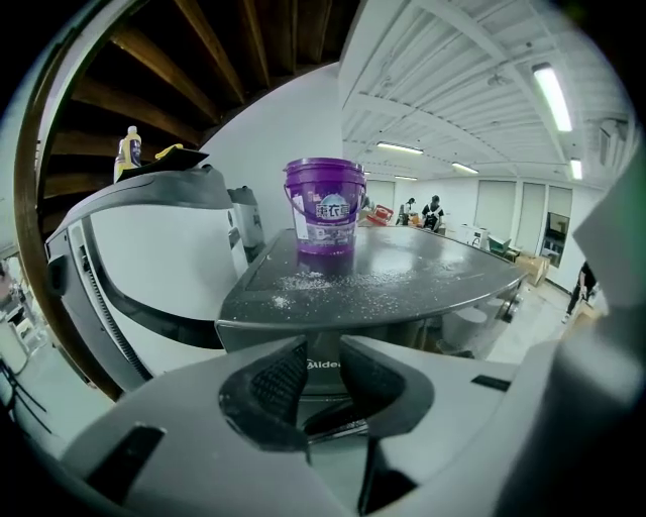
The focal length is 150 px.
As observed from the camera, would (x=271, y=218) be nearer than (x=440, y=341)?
No

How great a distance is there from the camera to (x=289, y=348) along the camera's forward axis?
0.298 feet

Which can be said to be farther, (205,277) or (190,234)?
(205,277)

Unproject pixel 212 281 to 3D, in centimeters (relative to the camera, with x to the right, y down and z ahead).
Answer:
(-27.3, 5.4, 33.0)

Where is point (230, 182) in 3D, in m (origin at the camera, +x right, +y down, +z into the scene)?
(-0.876, -0.747, 1.242)

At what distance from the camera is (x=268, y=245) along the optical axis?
0.373m

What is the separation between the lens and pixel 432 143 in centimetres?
265.3

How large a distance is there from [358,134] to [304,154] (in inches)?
111.65

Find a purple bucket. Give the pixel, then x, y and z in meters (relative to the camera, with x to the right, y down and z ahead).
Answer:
(325,207), at (0.007, -0.093, 0.261)

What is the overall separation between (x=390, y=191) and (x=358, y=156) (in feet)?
5.835

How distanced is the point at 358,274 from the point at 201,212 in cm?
36.9

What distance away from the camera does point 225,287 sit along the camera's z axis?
1.234 ft

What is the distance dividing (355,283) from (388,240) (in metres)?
0.267

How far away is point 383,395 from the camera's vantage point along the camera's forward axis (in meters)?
0.062

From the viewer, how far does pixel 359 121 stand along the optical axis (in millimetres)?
2402

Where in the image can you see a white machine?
(152, 252)

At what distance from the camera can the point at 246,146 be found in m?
1.153

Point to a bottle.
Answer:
(127, 149)

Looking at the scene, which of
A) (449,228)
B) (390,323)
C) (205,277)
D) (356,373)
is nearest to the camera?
(356,373)

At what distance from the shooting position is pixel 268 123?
1.110 metres
